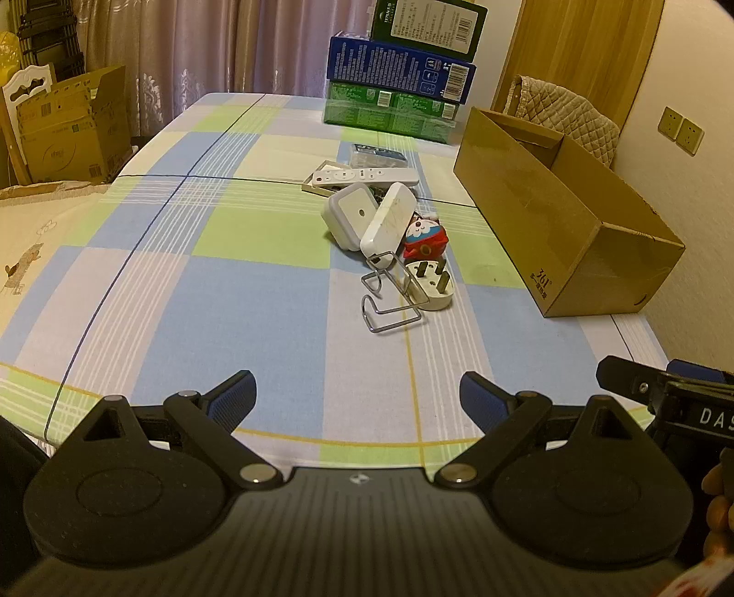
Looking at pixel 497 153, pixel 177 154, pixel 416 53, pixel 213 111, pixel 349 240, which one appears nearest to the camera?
pixel 349 240

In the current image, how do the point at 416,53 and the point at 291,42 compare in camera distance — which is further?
the point at 291,42

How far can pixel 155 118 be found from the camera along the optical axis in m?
1.419

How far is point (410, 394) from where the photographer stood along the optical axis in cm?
25.8

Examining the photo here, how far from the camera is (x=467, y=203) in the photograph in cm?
49.6

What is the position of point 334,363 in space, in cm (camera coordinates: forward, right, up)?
(26.7, -2.0, -5.7)

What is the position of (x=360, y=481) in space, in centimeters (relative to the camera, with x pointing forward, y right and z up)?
(5.8, 0.0, -3.6)

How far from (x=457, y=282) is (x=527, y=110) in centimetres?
67.2

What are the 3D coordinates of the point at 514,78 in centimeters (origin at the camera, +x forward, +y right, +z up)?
(70.1, 40.3, 55.6)

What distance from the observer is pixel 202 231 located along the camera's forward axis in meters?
0.355

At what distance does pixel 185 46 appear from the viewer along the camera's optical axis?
45.84 inches

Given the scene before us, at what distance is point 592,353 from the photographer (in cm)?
31.5

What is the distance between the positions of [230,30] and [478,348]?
1645 millimetres

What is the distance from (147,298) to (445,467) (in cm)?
30.5

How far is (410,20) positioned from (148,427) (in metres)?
0.675

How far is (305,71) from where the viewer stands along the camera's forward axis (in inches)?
53.16

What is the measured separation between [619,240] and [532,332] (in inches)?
5.29

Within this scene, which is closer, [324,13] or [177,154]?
[177,154]

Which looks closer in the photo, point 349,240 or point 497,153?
point 349,240

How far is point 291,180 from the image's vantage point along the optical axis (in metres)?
0.459

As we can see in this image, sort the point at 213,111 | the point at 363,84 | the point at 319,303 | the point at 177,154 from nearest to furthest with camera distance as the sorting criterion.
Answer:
the point at 319,303 < the point at 177,154 < the point at 363,84 < the point at 213,111

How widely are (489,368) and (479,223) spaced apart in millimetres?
245

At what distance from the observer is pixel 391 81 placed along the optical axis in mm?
563
